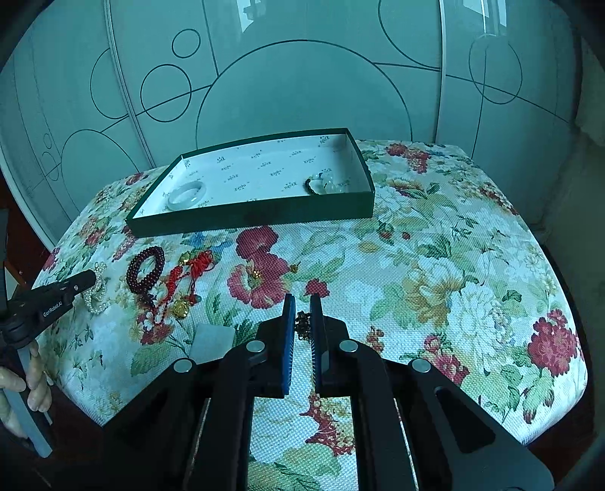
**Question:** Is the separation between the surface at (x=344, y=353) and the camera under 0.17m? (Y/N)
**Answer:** Y

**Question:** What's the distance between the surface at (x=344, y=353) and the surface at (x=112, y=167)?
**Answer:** About 0.799m.

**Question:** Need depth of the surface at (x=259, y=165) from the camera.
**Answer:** 0.376m, roughly.

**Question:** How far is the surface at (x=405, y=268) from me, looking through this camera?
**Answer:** Looks like 0.202m.

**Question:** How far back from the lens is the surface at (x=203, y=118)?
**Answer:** 0.436m from the camera.

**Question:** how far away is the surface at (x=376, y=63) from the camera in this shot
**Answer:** About 0.336m.

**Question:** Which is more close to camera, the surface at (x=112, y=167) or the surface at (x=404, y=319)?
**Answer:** Going with the surface at (x=404, y=319).

